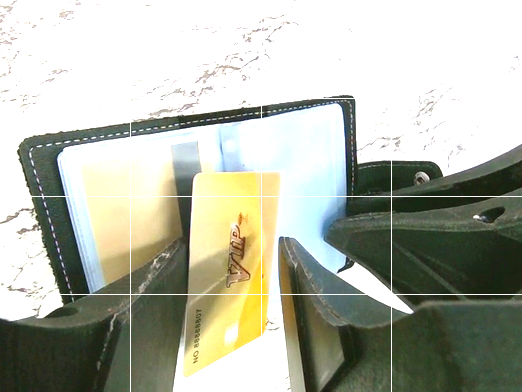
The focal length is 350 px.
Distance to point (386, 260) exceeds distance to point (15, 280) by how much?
I'd say 4.7 centimeters.

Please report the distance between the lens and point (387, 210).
Around 18.9 centimeters.

